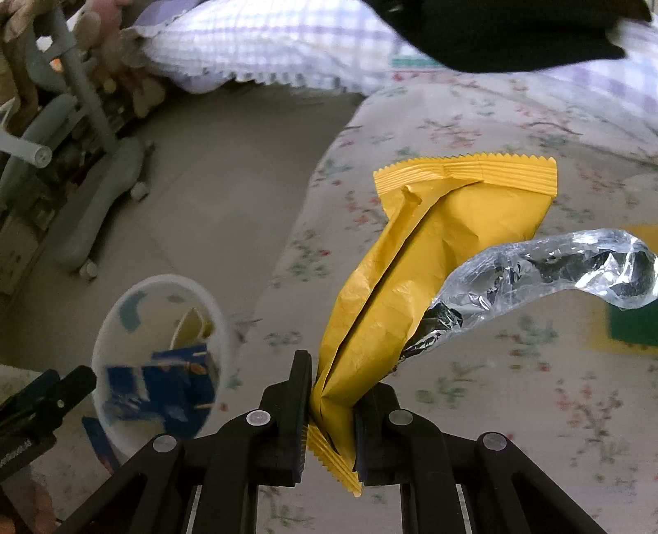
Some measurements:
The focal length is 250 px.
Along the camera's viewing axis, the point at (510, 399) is 11.1 centimetres out.
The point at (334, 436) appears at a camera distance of 8.1 centimetres.
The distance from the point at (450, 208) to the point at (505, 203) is 1.9 centimetres.
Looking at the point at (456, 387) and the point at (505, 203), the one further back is the point at (456, 387).
